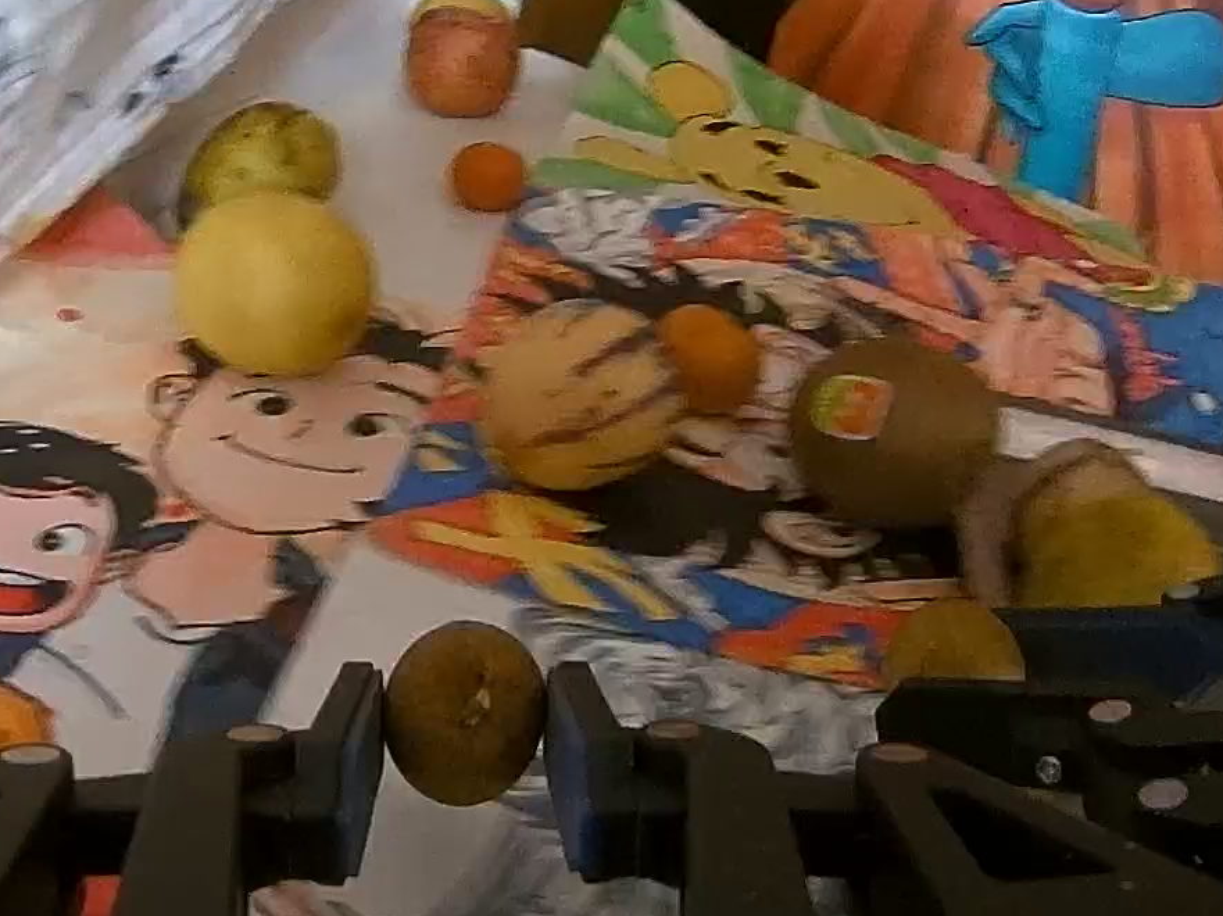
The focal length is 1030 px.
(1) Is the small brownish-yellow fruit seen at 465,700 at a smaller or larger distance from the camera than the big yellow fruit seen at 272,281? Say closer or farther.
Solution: closer
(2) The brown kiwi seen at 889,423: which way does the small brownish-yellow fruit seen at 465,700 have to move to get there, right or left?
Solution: right
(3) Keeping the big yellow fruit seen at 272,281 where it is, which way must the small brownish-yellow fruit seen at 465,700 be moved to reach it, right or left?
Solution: left
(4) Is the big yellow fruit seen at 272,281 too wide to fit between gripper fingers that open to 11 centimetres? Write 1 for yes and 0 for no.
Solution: 0
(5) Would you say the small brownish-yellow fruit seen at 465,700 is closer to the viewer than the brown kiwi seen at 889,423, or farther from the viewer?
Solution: closer
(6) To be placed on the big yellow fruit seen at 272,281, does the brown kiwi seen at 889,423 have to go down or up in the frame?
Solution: up
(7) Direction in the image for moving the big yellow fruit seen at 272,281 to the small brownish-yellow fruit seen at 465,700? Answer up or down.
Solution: down
